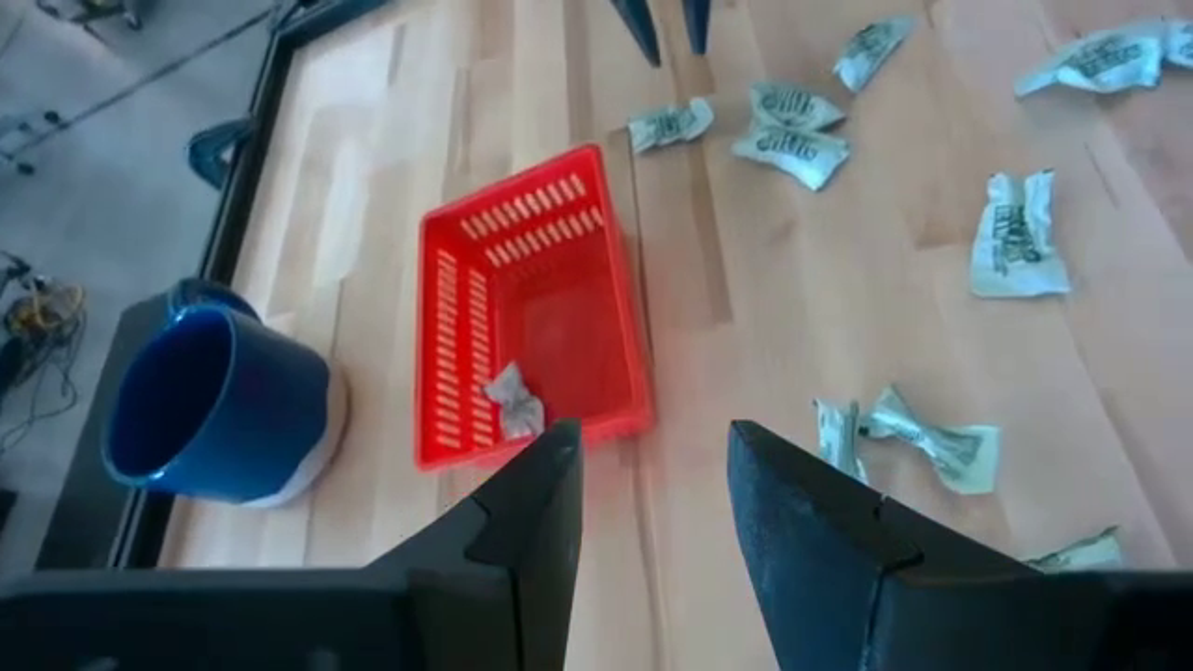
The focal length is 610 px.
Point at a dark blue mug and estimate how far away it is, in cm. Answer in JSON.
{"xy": [226, 425], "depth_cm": 30.8}
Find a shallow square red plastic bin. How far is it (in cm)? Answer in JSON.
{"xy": [524, 271], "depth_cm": 36.6}
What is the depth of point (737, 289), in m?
0.306
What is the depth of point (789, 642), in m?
0.080
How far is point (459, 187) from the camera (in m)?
0.428
